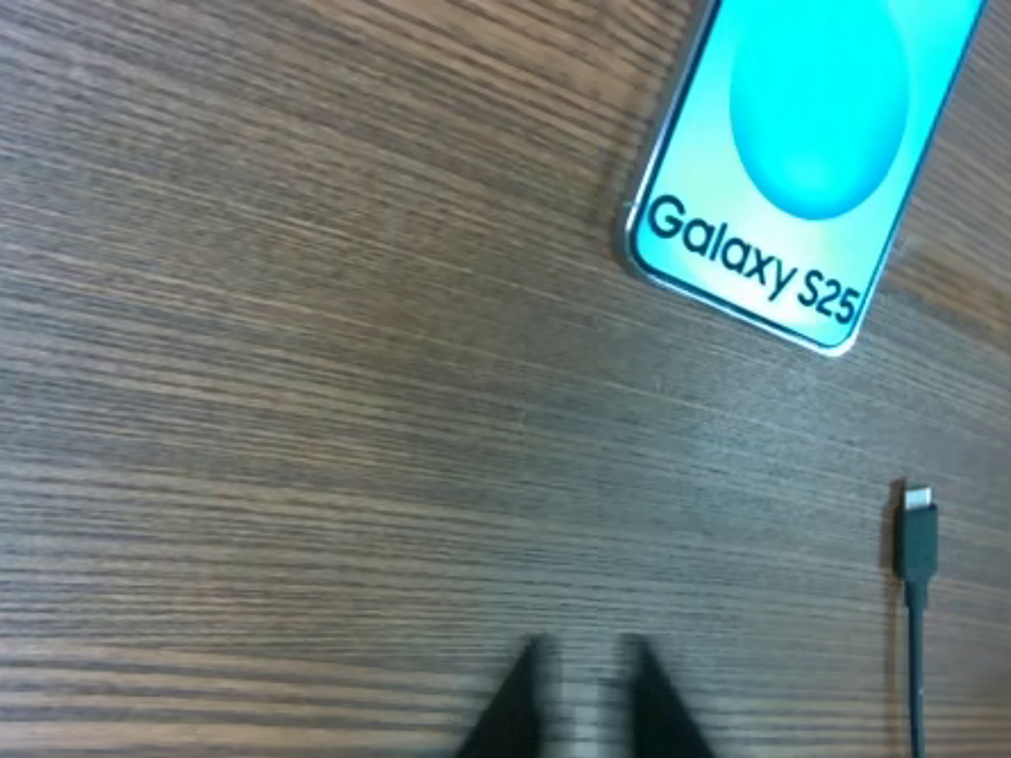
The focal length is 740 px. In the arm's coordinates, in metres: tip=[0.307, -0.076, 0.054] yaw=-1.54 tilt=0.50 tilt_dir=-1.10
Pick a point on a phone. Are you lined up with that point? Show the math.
Phone: at (812, 82)
Going straight down, the gripper lands at: (449, 496)
Error right in the image ≈ 0.082 m
Error up in the image ≈ 0.087 m
Image right, in the arm's axes = (cos(yaw), sin(yaw)) = (cos(-1.54), sin(-1.54)) = (0.031, -1.000)
Image up, in the arm's axes = (-sin(yaw), cos(yaw)) = (1.000, 0.031)
Move = error right × image right + error up × image up = 0.082 × (0.031, -1.000) + 0.087 × (1.000, 0.031) = (0.090, -0.079) m
New position = tip + move = (0.307, -0.076) + (0.090, -0.079) = (0.397, -0.155) m
Distance to move = √(0.090² + (-0.079)²) = 0.120 m
Lined up (within 0.02 m)? 0.120 ≥ 0.02, so no
